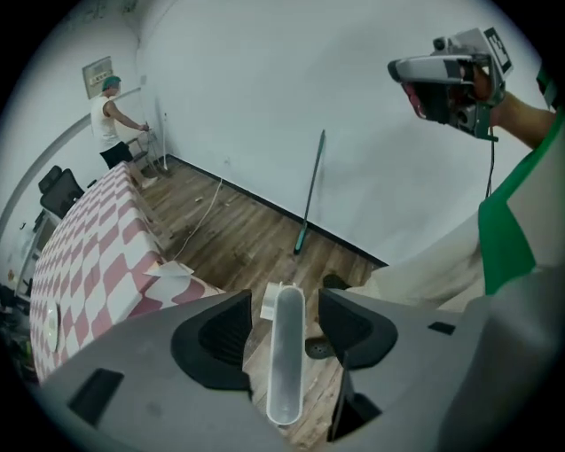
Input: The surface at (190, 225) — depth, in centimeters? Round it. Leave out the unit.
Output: 112
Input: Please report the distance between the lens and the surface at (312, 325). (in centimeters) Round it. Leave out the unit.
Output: 72
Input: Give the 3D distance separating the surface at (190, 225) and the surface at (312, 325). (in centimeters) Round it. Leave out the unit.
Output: 129
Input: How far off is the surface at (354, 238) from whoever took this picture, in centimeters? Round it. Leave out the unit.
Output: 94
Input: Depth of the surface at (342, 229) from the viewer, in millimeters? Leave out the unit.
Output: 949
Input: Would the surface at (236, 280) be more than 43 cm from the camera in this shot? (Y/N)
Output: Y
